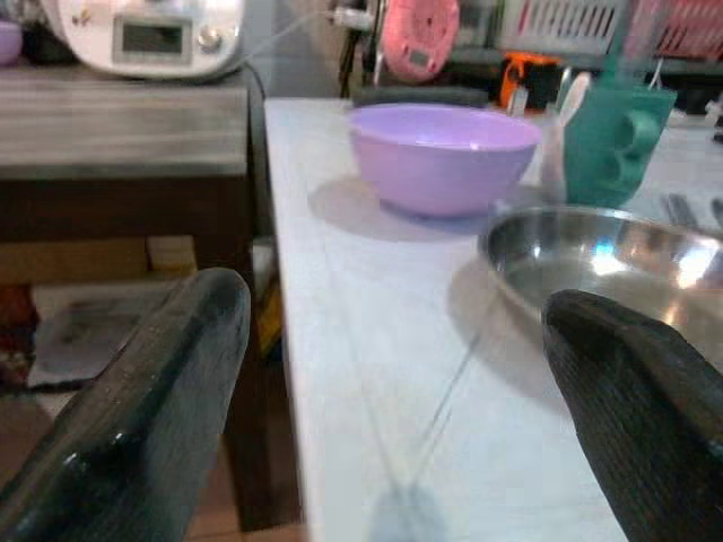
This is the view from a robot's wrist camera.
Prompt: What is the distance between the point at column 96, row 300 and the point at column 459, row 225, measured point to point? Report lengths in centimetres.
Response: Approx. 87.8 cm

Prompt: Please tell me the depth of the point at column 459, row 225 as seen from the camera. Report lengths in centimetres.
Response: Approx. 32.8 cm

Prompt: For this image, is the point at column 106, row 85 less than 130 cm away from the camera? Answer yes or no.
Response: Yes

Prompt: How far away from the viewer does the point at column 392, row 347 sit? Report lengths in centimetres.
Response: Approx. 21.3 cm

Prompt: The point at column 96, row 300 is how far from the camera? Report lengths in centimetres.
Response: Approx. 94.1 cm

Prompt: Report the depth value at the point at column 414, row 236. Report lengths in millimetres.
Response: Approx. 316 mm

